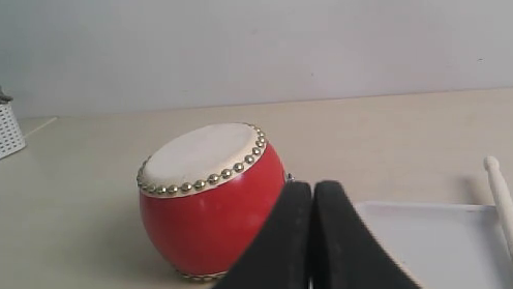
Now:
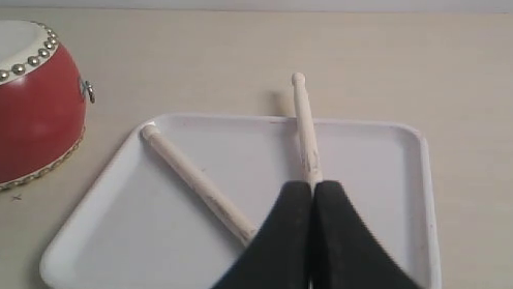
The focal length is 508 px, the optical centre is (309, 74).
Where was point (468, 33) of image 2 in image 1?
out of view
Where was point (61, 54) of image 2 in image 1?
[269, 151]
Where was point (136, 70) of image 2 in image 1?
[325, 160]
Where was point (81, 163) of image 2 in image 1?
hidden
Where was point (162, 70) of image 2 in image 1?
[350, 159]
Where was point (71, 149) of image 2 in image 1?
hidden
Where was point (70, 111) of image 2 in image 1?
hidden
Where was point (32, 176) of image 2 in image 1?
hidden
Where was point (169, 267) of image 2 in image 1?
out of view
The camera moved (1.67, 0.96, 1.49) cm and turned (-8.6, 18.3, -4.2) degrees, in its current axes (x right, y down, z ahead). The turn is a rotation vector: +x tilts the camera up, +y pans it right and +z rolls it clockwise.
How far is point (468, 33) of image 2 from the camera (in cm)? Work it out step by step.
Match in image 1: out of view, so can't triangulate
Depth ≈ 60.4 cm
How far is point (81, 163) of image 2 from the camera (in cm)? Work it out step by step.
Match in image 1: hidden, so can't triangulate
Depth ≈ 43.6 cm
